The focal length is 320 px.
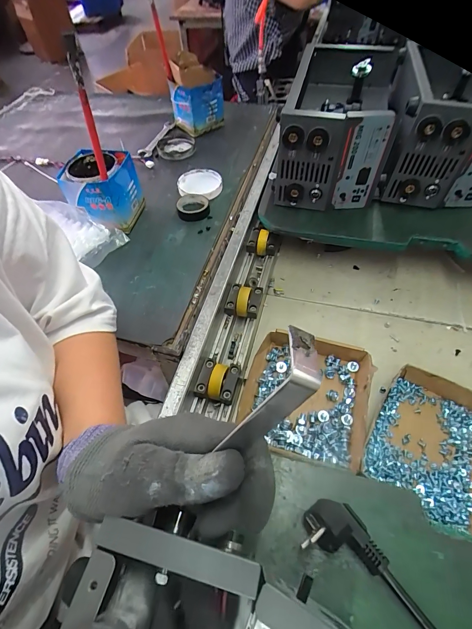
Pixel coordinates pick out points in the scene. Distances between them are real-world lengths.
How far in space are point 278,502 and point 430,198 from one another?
0.537m

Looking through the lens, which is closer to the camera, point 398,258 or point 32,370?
point 32,370

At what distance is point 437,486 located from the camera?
1.262ft

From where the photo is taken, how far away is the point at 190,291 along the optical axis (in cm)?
49.9

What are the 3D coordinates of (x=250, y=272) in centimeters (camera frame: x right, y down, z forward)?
(2.7, -7.6, 58.1)

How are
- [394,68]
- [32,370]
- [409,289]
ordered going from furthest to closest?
[394,68] > [409,289] > [32,370]

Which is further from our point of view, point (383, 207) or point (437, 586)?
point (383, 207)

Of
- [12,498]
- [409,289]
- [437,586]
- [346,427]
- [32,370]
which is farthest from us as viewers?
[409,289]

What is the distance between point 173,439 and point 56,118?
38.52 inches

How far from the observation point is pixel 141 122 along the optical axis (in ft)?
2.610

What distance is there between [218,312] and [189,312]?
0.048 m

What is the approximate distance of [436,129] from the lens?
1.555 feet

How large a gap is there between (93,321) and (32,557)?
0.195 m

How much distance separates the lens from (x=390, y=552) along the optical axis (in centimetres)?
28.9

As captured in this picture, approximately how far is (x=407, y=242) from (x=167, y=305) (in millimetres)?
399

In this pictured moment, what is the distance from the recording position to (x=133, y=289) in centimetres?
50.2

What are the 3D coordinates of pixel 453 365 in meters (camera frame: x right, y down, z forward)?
(0.327, 0.076, 0.487)

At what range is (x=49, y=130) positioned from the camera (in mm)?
808

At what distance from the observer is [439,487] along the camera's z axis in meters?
0.384

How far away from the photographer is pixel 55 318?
0.301 metres

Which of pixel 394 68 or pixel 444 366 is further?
pixel 394 68

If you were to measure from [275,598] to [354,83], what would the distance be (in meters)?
0.804

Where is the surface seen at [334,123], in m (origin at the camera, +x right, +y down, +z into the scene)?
(0.144, -0.278, 0.471)
